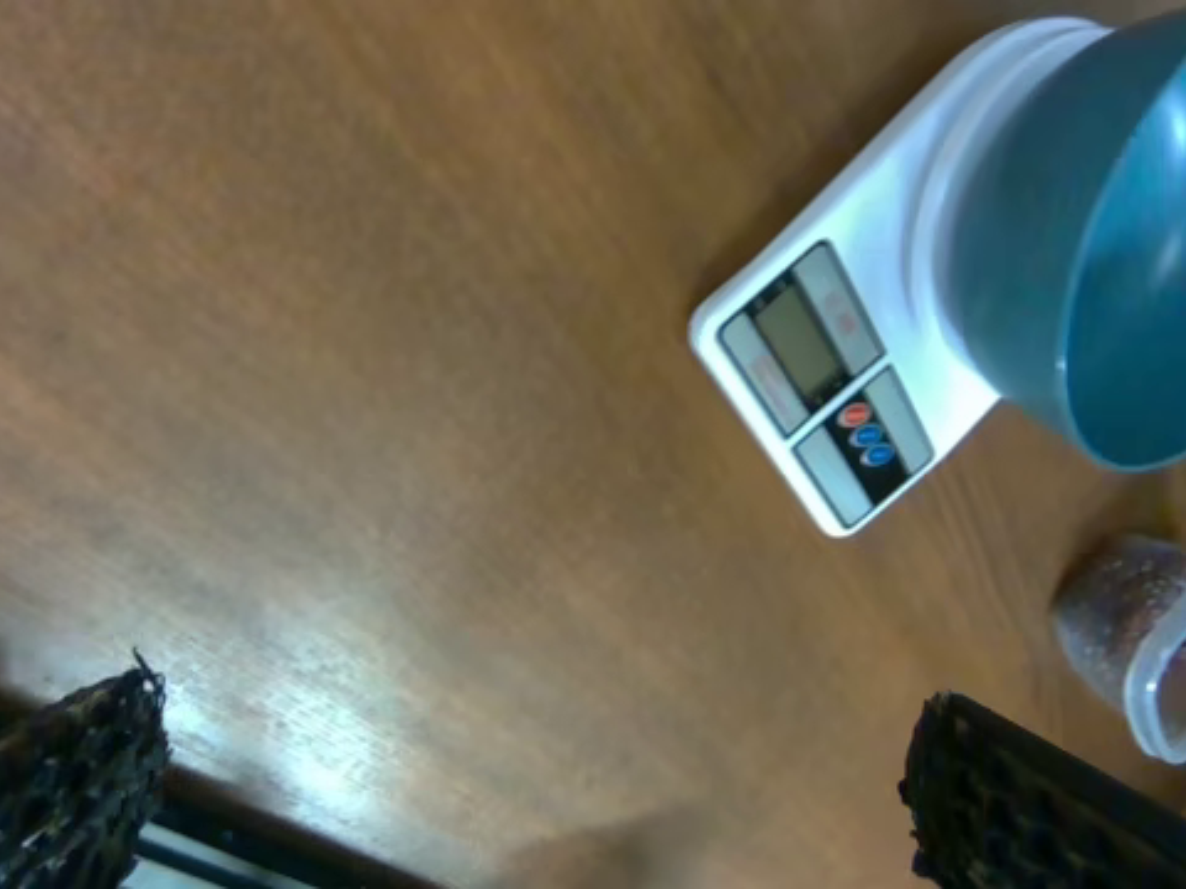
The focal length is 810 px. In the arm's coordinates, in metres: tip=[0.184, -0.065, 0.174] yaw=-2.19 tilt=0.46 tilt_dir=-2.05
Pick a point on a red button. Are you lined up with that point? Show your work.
Red button: pixel (853, 418)
Spot straight below the gripper: (279, 340)
Offset right in the picture: about 0.233 m
Offset up in the picture: about -0.055 m
Picture right, in the arm's axes = (cos(yaw), sin(yaw)) = (cos(-2.19), sin(-2.19)) = (-0.580, -0.814)
Picture up, in the arm's axes = (-sin(yaw), cos(yaw)) = (0.814, -0.580)
Move = offset right * picture right + offset up * picture up = 0.233 * (-0.580, -0.814) + (-0.055) * (0.814, -0.580) = (-0.180, -0.158) m
New position = tip + move = (0.184, -0.065) + (-0.180, -0.158) = (0.004, -0.223) m
Length of the move = sqrt((-0.180)^2 + (-0.158)^2) = 0.240 m
Lined up (within 0.02 m)? 0.240 >= 0.02, so no
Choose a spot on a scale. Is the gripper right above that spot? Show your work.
Scale: pixel (826, 342)
Spot straight below the gripper: (279, 340)
Offset right in the picture: about 0.209 m
Offset up in the picture: about -0.017 m
Picture right, in the arm's axes = (cos(yaw), sin(yaw)) = (cos(-2.19), sin(-2.19)) = (-0.580, -0.814)
Picture up, in the arm's axes = (-sin(yaw), cos(yaw)) = (0.814, -0.580)
Move = offset right * picture right + offset up * picture up = 0.209 * (-0.580, -0.814) + (-0.017) * (0.814, -0.580) = (-0.135, -0.160) m
New position = tip + move = (0.184, -0.065) + (-0.135, -0.160) = (0.049, -0.225) m
Length of the move = sqrt((-0.135)^2 + (-0.160)^2) = 0.209 m
Lined up (within 0.02 m)? 0.209 >= 0.02, so no
